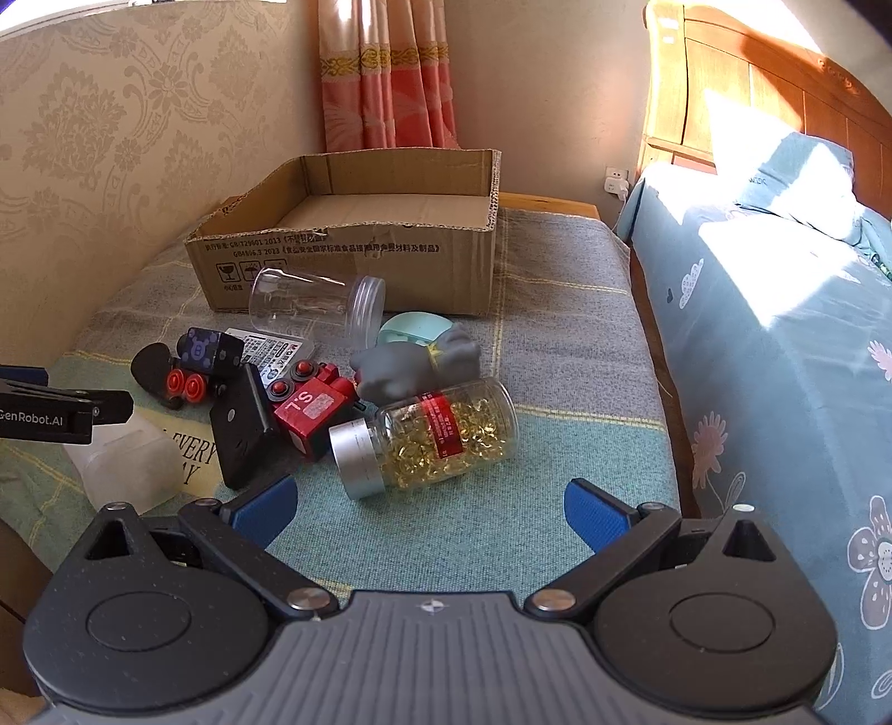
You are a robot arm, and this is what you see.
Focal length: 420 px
**the silver cap near (351, 439) how wide
A rough figure will do.**
2 cm

**Need to know how long the silver cap near (351, 439) is before moving on. A rough figure will do.**
4 cm

**Could you figure out which of the grey figurine and the cardboard box is farther away?**
The cardboard box

**What depth does the camera see the red toy near (314, 399) at? A rough figure will do.**
23 cm

